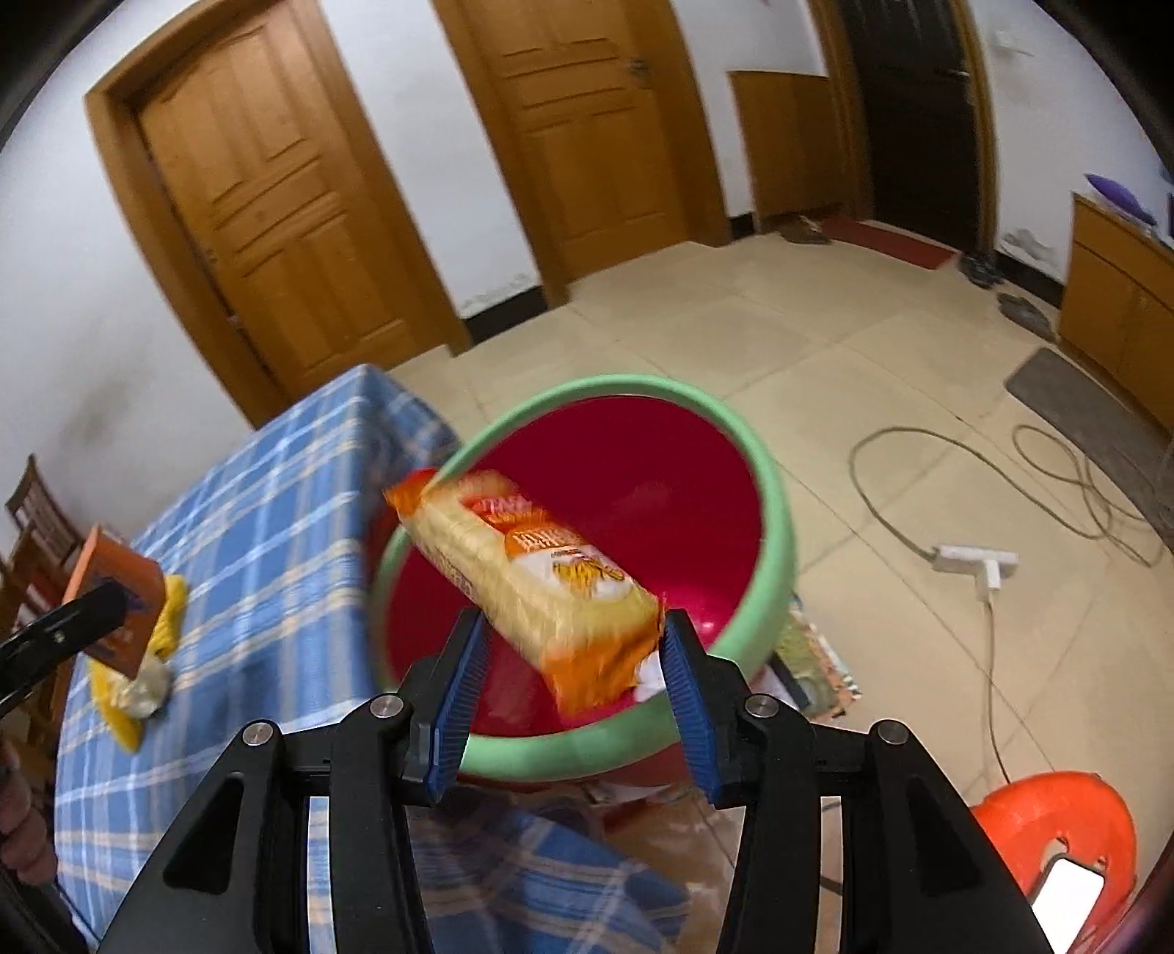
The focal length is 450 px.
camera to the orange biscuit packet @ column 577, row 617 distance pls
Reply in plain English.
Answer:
The estimated depth of the orange biscuit packet @ column 577, row 617 from the camera is 10.2 cm.
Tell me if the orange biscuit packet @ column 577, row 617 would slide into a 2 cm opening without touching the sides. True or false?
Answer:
False
